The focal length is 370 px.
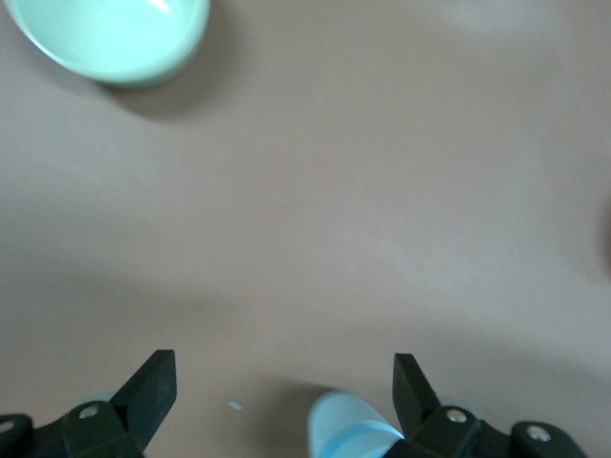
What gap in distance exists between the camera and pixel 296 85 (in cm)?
33.6

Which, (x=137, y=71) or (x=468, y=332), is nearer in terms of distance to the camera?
(x=137, y=71)

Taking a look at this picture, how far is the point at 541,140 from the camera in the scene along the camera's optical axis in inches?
14.60

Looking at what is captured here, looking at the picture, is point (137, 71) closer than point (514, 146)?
Yes

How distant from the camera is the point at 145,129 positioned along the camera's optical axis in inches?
12.46

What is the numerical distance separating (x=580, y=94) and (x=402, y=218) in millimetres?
233

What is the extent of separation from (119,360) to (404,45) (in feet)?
1.262

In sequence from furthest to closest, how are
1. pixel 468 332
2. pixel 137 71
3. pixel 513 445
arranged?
pixel 468 332
pixel 137 71
pixel 513 445

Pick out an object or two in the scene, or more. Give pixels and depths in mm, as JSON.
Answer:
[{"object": "cup", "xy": [349, 434], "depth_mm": 256}]

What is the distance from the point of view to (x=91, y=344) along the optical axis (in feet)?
1.013

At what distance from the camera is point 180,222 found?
0.320 m

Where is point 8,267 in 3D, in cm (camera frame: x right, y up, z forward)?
(-24.6, -2.8, 30.1)

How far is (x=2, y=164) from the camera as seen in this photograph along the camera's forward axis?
0.301 metres

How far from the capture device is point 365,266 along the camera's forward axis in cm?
34.3

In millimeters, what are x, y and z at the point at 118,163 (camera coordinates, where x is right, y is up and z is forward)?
(-162, 59, 314)

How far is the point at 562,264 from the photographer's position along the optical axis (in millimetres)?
372

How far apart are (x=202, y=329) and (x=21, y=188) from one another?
19.0 centimetres

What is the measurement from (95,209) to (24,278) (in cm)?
8.0
